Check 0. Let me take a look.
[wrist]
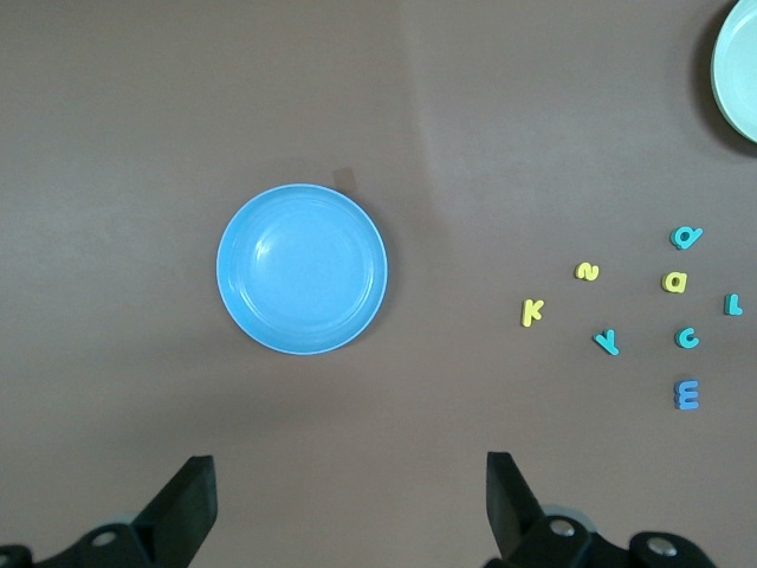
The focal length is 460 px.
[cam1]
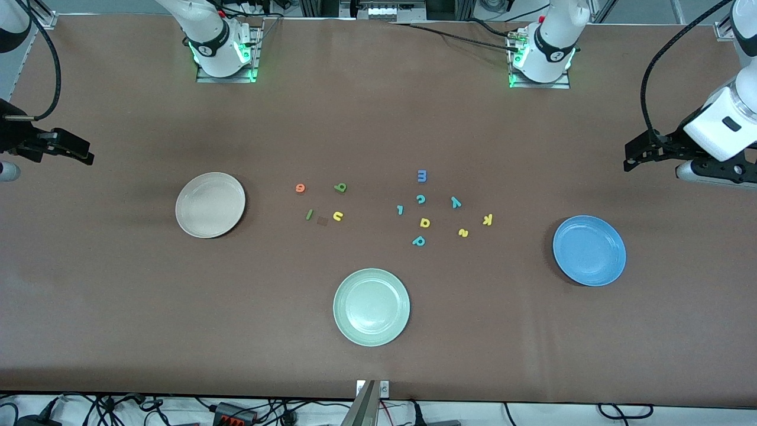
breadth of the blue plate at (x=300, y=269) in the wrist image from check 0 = 0.198m
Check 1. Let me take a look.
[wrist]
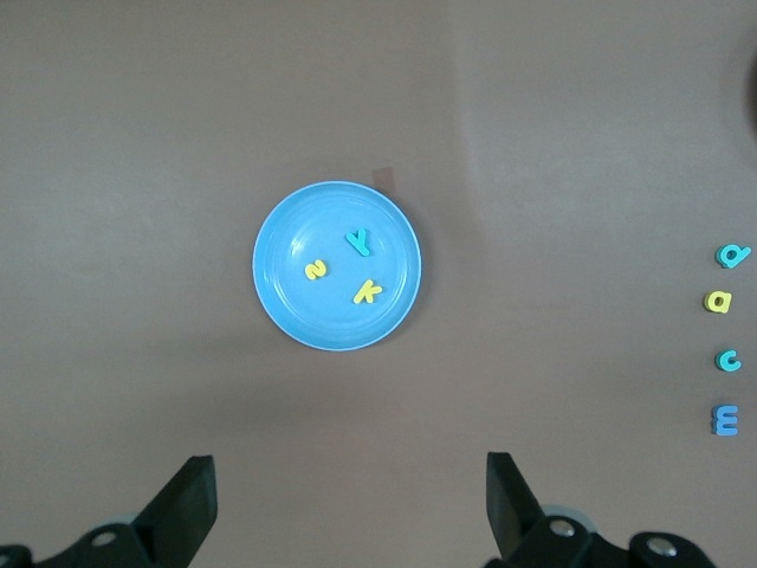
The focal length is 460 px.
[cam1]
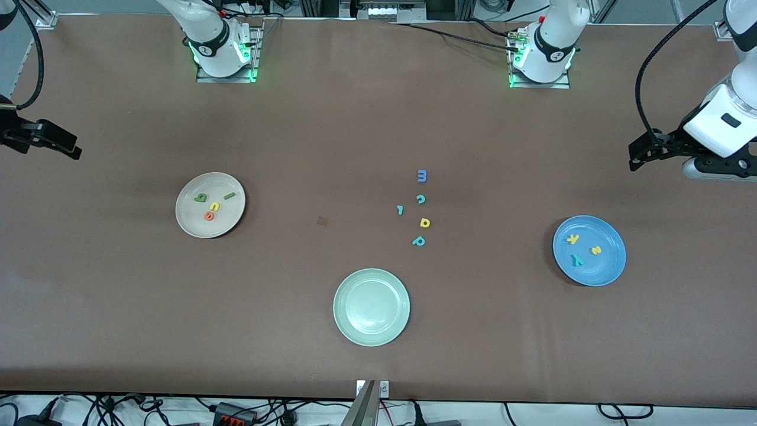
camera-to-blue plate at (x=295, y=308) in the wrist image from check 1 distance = 0.558m
